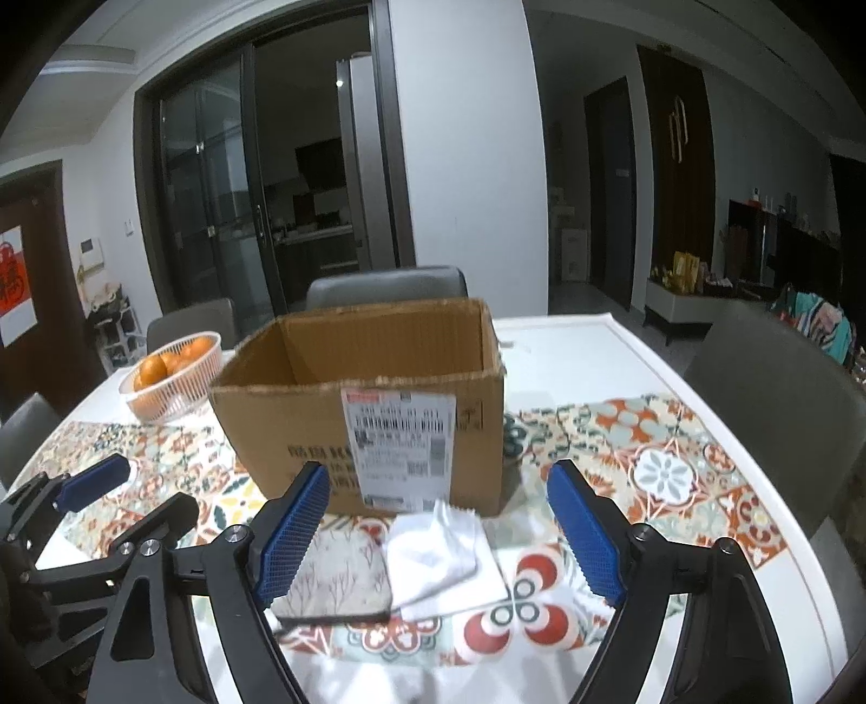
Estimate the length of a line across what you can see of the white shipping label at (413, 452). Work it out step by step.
Physical span ≈ 7.4 cm
Opposite edges: (350, 449), (453, 454)
Span in the image = √((453 - 350)² + (454 - 449)²) = 103 px
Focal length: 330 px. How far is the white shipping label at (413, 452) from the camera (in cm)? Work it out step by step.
Distance from the camera = focal length × physical span / span in the image = 330 × 7.4 / 103 = 23.7 cm
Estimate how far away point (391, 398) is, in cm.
20.5
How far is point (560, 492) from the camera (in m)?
0.103
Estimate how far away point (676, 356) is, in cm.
179.2
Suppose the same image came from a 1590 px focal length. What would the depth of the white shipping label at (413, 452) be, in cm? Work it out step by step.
Distance from the camera = focal length × physical span / span in the image = 1590 × 7.4 / 103 = 114.2 cm
